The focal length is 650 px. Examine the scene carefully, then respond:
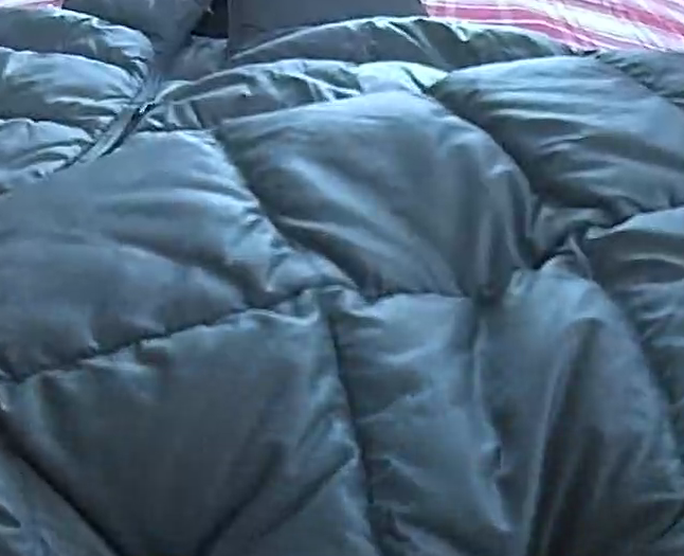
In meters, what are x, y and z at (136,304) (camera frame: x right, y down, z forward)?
(-0.040, 0.004, 0.123)

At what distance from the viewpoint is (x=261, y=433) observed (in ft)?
0.343

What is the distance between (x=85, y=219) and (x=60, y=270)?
16mm

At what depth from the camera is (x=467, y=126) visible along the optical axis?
0.557ft

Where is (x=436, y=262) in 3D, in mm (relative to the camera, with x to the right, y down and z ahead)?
(19, -4, 133)

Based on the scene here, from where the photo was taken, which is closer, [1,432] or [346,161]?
[1,432]

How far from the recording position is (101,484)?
4.00 inches

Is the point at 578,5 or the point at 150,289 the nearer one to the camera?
the point at 150,289

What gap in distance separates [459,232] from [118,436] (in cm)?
8.0

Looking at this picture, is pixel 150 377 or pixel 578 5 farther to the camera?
pixel 578 5

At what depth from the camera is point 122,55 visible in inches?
10.96

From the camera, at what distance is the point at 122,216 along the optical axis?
14.0 cm

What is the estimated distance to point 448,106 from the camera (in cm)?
18.6

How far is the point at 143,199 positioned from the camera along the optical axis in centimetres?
14.4

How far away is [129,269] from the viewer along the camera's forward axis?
0.129 metres

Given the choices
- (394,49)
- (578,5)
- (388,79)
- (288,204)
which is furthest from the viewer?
(578,5)

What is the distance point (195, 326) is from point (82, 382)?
2.3 centimetres

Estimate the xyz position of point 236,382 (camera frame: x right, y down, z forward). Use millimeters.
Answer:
(-18, 18, 108)

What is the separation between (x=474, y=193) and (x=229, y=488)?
0.084 meters

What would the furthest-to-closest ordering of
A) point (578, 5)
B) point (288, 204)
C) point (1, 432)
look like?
point (578, 5) → point (288, 204) → point (1, 432)

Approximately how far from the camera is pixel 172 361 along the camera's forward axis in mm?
111

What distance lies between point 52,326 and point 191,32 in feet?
0.797

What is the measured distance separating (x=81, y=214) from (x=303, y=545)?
9.1 cm
